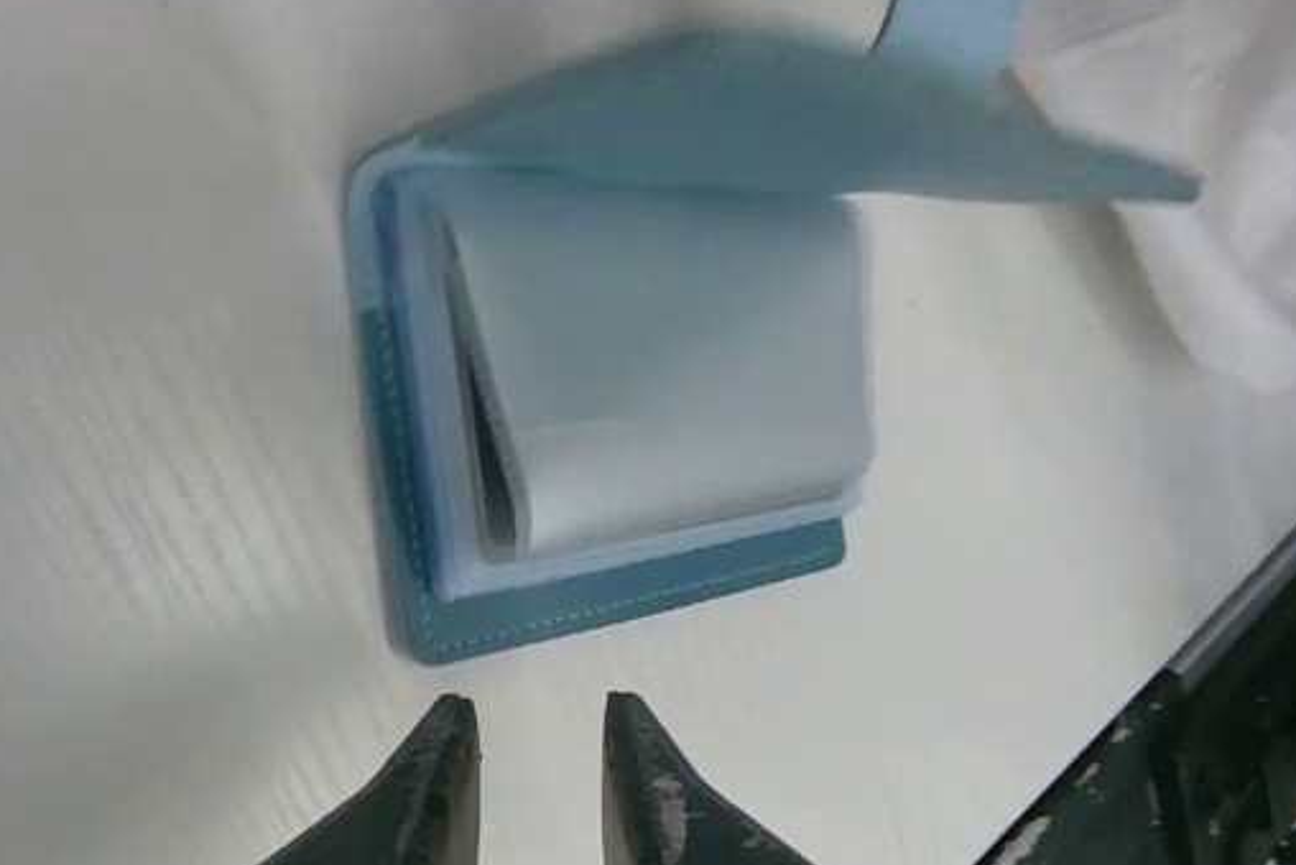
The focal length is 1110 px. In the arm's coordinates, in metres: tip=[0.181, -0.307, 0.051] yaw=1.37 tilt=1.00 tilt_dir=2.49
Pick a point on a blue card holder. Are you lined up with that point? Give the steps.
Blue card holder: pixel (720, 108)
Spot straight below the gripper: (398, 690)
Offset right in the picture ~ 0.041 m
Offset up in the picture ~ 0.094 m
Picture right, in the arm's axes = (cos(yaw), sin(yaw)) = (cos(1.37), sin(1.37)) = (0.199, 0.980)
Picture up, in the arm's axes = (-sin(yaw), cos(yaw)) = (-0.980, 0.199)
Move = offset right * picture right + offset up * picture up = 0.041 * (0.199, 0.980) + 0.094 * (-0.980, 0.199) = (-0.084, 0.059) m
New position = tip + move = (0.181, -0.307) + (-0.084, 0.059) = (0.097, -0.248) m
Length of the move = sqrt((-0.084)**2 + 0.059**2) = 0.103 m
Lined up (within 0.02 m)? 0.103 >= 0.02, so no
